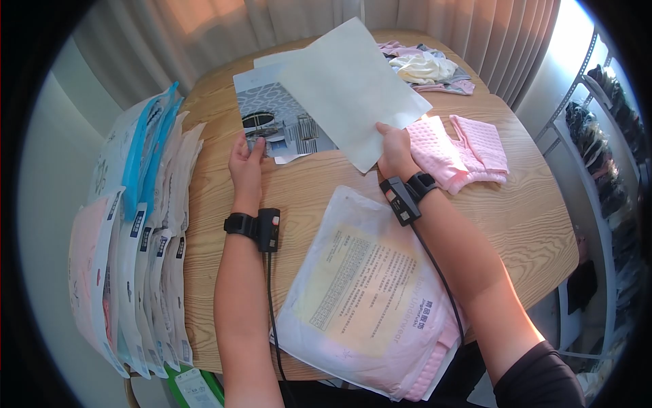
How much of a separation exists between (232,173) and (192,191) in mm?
178

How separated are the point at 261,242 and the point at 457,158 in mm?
377

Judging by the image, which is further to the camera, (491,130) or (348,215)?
(491,130)

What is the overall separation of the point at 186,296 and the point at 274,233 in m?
0.259

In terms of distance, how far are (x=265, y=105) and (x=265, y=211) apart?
0.194 meters

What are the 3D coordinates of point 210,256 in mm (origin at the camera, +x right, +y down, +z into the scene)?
(-253, 88, 355)

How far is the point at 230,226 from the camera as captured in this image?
1.021 ft

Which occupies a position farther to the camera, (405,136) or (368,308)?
(405,136)

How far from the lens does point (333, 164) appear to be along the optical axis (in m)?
0.404

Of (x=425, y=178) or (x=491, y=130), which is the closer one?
(x=425, y=178)

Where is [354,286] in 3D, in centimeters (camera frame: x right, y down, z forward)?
(2.5, 10.8, 29.1)

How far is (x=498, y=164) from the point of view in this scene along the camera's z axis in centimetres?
33.8

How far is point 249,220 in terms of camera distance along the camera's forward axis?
0.319m

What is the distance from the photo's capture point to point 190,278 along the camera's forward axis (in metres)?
0.341

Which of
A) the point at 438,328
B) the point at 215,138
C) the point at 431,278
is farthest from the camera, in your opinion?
the point at 215,138

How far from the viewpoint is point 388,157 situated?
32.6cm

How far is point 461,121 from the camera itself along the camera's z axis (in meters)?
0.392

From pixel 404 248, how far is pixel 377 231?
5.1 centimetres

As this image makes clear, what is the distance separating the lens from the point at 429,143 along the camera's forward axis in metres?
0.372

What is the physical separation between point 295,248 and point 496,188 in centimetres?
42.2

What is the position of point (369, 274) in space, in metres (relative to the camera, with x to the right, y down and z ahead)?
(0.046, 0.090, 0.292)

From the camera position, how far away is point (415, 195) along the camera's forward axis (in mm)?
293

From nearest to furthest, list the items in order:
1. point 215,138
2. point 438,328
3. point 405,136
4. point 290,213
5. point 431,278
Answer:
point 438,328 < point 431,278 < point 405,136 < point 290,213 < point 215,138
